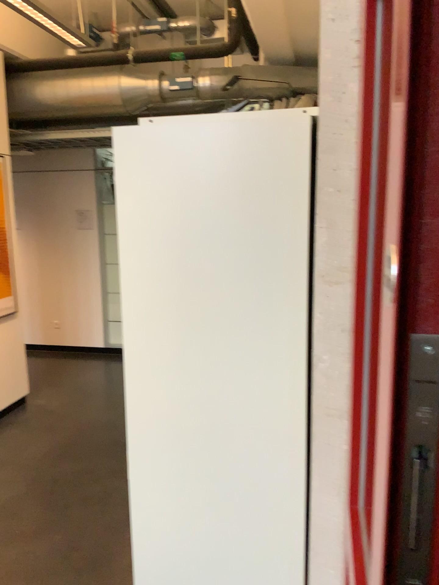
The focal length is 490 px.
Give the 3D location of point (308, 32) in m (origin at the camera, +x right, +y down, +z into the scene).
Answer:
(0.72, -2.03, 3.89)

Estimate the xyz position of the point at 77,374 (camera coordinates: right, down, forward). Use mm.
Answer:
(-1432, 903, 4957)

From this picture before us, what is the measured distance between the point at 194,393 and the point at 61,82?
11.9 ft

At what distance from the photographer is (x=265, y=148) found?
3.85 ft

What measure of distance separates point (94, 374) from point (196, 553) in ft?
12.5

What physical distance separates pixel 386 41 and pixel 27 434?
3677 mm

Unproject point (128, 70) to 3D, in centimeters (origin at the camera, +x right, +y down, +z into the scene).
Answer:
(-74, -177, 401)

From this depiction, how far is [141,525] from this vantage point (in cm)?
141

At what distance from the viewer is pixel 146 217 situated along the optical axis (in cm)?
126

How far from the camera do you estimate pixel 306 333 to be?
119 cm

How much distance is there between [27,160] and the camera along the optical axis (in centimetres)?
491

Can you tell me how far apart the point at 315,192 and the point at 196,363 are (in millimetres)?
540

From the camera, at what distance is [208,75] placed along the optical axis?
4035 millimetres

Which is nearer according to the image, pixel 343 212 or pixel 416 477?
pixel 416 477

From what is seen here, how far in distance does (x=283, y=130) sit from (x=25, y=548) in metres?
2.41

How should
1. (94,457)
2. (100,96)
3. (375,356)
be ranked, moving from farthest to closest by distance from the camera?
(100,96)
(94,457)
(375,356)

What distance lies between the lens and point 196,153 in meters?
1.21

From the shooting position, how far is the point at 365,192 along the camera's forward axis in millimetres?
914

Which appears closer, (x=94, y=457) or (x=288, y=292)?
(x=288, y=292)

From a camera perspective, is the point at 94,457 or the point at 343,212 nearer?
the point at 343,212

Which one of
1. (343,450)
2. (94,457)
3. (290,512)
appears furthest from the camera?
(94,457)

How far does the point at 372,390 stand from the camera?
0.94 meters

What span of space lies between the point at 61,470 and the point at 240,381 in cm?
240
